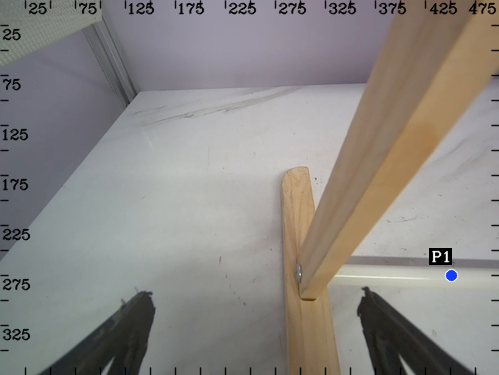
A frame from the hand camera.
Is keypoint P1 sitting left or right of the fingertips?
right
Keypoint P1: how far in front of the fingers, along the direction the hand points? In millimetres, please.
about 45 mm
